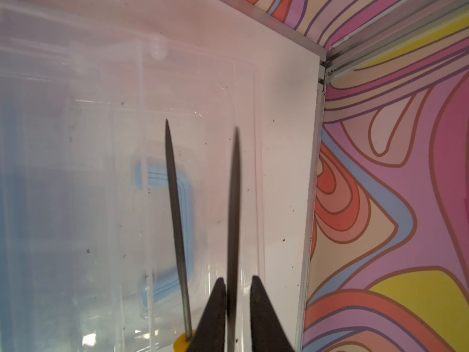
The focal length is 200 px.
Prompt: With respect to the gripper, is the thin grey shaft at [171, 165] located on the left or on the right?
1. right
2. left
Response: 2. left

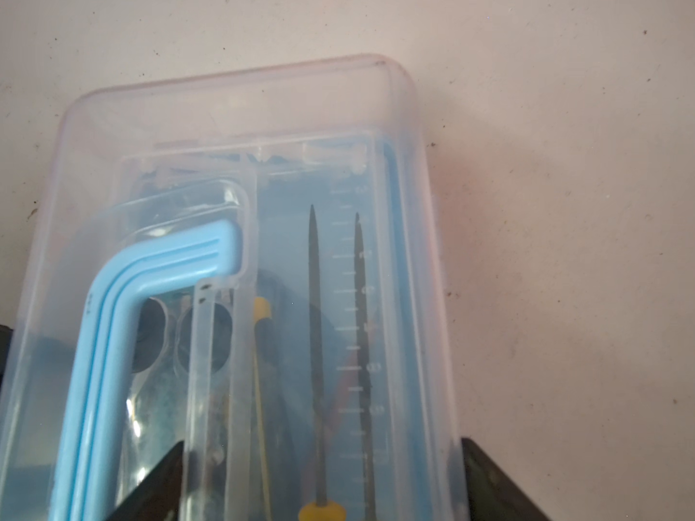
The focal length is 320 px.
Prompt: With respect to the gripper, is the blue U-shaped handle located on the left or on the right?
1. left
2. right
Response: 1. left

